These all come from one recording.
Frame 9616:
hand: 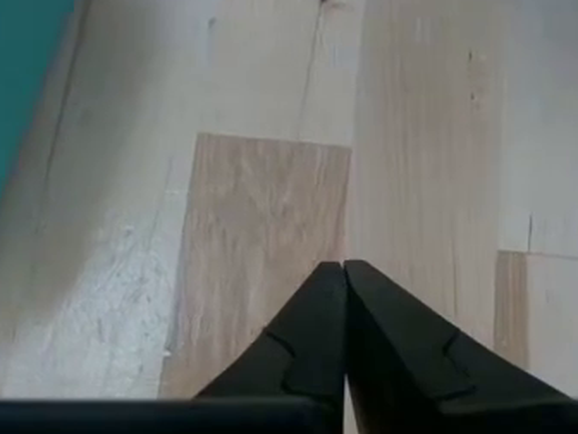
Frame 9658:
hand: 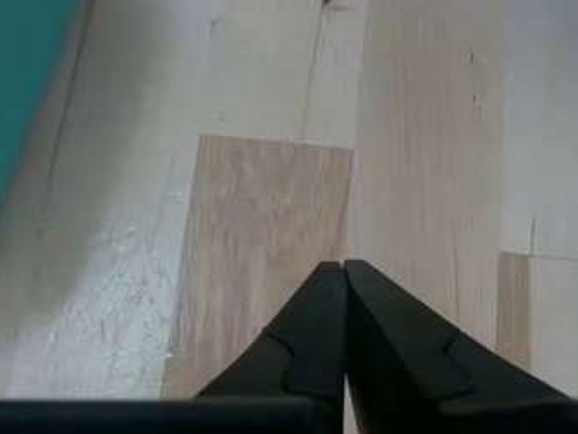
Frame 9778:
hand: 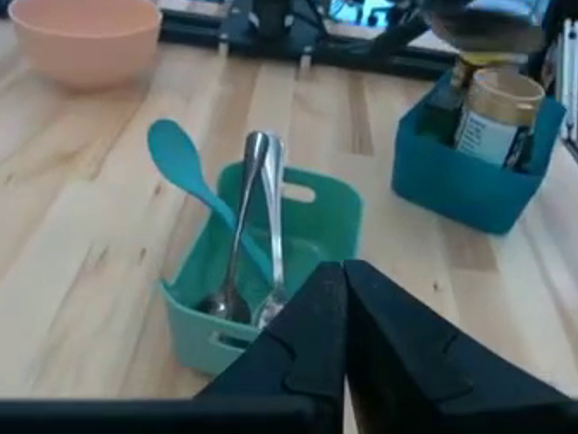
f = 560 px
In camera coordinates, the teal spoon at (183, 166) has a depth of 15.6 inches.
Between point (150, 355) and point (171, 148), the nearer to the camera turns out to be point (150, 355).
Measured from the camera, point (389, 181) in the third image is 20.6 inches away.
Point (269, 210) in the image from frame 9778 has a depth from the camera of 15.0 inches.
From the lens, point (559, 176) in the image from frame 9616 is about 6.3 inches away.
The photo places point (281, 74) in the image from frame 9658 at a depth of 6.7 inches.
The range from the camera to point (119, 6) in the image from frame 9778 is 24.5 inches.
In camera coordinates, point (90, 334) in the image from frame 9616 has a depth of 6.3 inches.
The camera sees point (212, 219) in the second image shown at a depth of 6.4 inches.
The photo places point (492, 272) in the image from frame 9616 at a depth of 6.2 inches.
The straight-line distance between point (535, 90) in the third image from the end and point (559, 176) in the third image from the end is 1.1 inches.
